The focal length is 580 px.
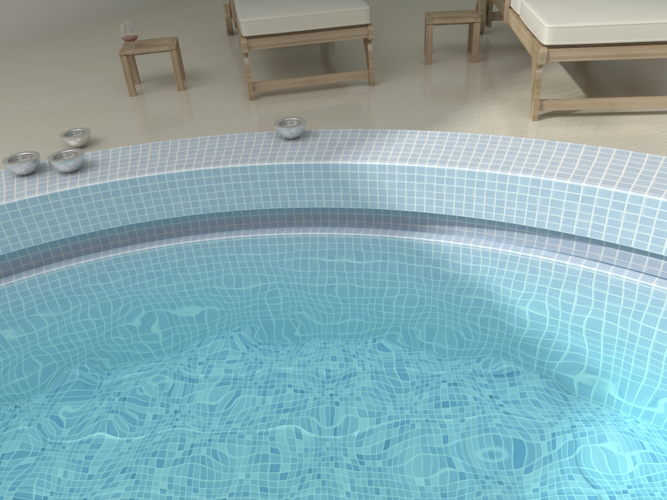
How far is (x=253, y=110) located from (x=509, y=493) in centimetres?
231

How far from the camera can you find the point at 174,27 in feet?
16.6

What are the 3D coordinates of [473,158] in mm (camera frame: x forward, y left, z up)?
(2216, -536, 351)

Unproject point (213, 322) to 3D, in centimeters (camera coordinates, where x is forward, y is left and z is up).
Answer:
(201, 42, -25)

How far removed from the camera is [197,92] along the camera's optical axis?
3421mm

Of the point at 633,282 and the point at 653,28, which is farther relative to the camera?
the point at 653,28

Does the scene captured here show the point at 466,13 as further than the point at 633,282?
Yes

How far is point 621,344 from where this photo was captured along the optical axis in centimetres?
180

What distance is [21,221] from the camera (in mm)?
2207

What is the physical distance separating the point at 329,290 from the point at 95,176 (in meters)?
1.04

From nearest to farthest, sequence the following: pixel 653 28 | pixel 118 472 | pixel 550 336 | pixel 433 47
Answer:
1. pixel 118 472
2. pixel 550 336
3. pixel 653 28
4. pixel 433 47

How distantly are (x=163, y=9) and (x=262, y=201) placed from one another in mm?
4353

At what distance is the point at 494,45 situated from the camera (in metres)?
3.89

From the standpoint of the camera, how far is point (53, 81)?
3823 millimetres

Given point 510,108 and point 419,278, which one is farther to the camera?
point 510,108

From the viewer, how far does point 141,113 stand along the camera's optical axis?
315 centimetres

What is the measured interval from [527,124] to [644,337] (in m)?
1.23

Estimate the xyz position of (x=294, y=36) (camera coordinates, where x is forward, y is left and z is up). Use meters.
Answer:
(3.09, 0.21, 1.15)

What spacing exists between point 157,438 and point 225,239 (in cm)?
105

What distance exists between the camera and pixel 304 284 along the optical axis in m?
2.17

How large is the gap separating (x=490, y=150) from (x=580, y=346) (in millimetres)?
847

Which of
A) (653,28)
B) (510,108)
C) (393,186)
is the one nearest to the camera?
(393,186)

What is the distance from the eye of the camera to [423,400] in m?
1.66
